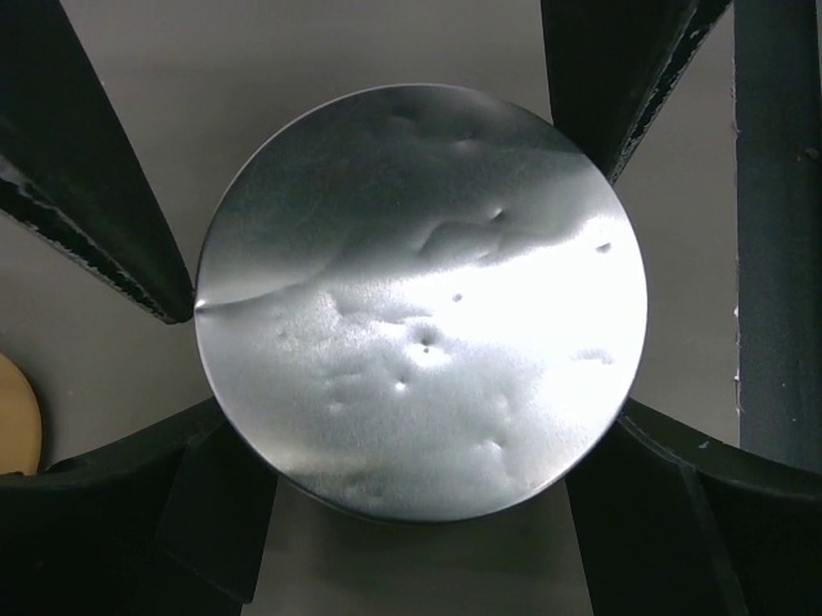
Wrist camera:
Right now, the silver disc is 64 mm from the gripper tips.
